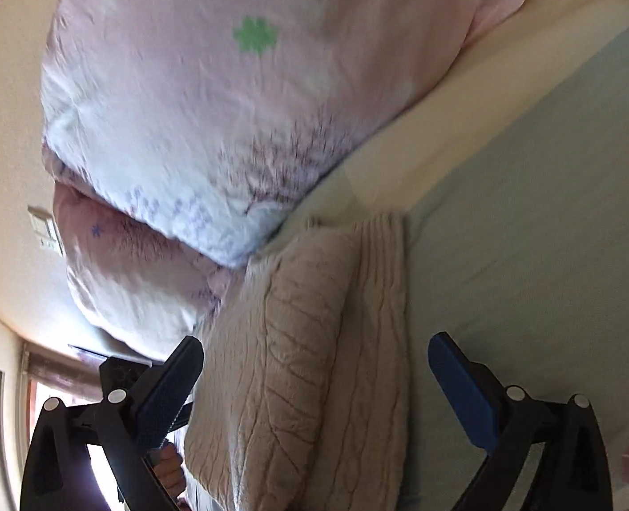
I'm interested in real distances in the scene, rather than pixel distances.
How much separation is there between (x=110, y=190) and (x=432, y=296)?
0.34m

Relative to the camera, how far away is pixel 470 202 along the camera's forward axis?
0.12 metres

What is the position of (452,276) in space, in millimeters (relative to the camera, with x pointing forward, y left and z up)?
(126, -70, -11)

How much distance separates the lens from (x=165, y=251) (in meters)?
0.37

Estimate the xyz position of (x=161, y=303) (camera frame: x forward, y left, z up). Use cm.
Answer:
(41.1, 26.1, -8.1)

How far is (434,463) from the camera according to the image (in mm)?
91

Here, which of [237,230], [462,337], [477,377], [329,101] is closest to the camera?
[477,377]

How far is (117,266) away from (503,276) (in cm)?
45.9

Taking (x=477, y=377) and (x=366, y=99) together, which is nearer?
(x=477, y=377)

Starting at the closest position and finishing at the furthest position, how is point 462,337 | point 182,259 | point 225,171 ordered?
point 462,337, point 225,171, point 182,259

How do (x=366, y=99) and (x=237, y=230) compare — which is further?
(x=237, y=230)

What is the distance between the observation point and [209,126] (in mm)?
174

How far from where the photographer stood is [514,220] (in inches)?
3.99

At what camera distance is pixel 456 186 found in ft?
0.44

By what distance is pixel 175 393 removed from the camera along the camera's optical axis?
8.0 cm

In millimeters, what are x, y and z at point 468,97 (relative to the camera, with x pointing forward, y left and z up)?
(126, -93, 96)

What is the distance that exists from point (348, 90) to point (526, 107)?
4.37 inches

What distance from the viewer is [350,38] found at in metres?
0.12

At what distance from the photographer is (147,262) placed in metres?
0.36

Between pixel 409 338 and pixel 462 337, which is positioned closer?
pixel 462 337

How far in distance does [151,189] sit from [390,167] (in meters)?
0.23

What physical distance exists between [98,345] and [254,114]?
115.4 cm

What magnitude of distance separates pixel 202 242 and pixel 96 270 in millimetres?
223
